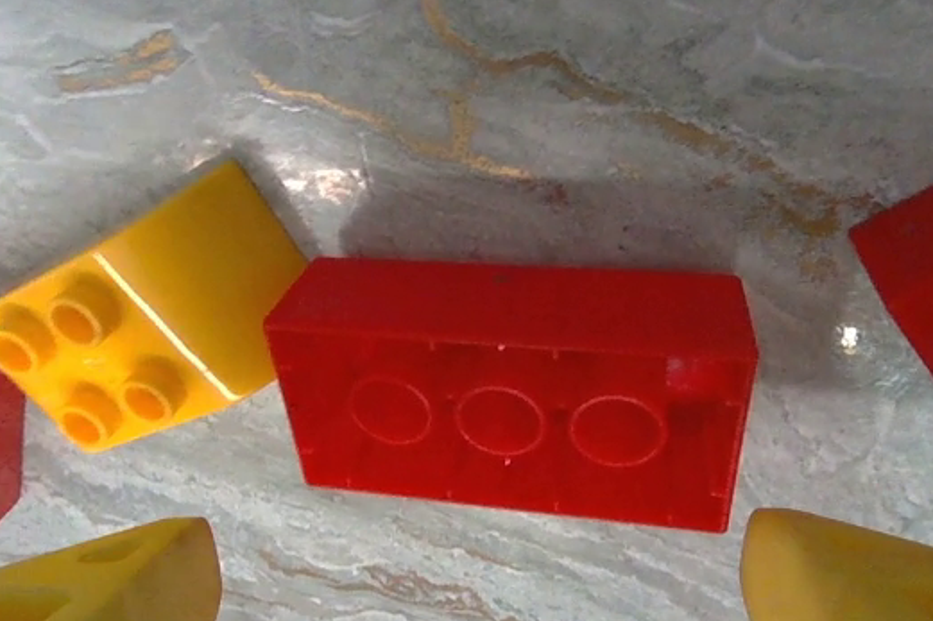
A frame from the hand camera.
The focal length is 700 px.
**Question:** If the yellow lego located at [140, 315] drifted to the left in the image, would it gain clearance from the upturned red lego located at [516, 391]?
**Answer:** yes

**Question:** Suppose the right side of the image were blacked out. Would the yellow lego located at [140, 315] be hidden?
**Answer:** no

